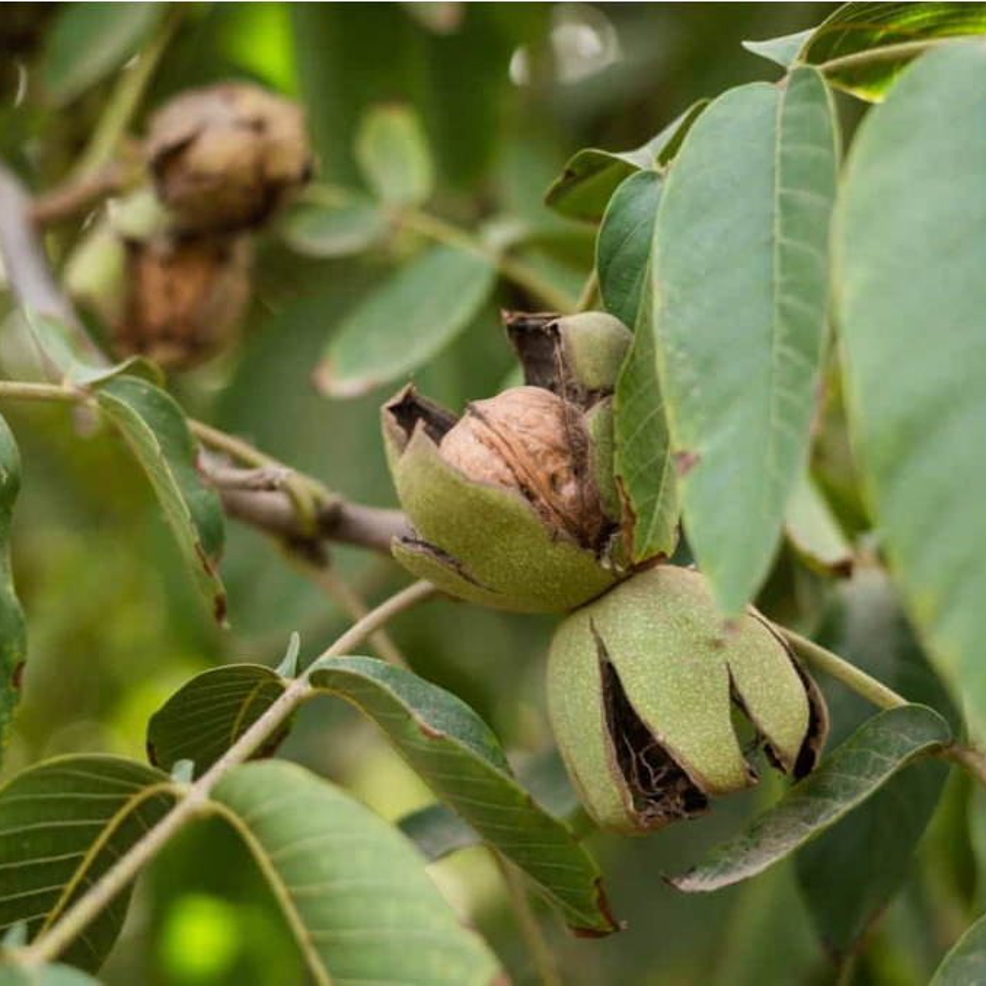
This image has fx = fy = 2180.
1. What distance is the green walnut at (519, 475) from the camera at in cm? Tell me briefly.
Relative to the camera, the green walnut at (519, 475) sits at a depth of 43.0 cm.
2. Can you tell how far the walnut at (532, 456) is from the camera in cm? Tell me briefly.
The camera sees the walnut at (532, 456) at a depth of 43.2 cm.
3. Width of the green walnut at (519, 475) please. (in cm) Tell me briefly.
A gripper closing on the green walnut at (519, 475) needs an opening of about 5.1 cm.
